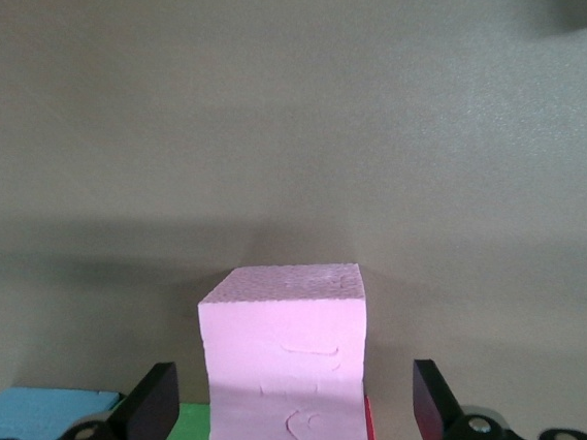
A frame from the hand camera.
[request] How much farther forward along the approach axis is the blue block at (34, 416) than the fingertips? Round it.
[reply] 2 cm
[request] Must the jaws be moved left so they line up with the blue block at (34, 416)?
A: No
B: Yes
[reply] B
[request] From the fingertips, how would one move along the gripper's axes to arrive at the pink block at (284, 326)?
A: left 0 cm, down 3 cm, back 3 cm
B: left 0 cm, up 3 cm, back 3 cm
[reply] B
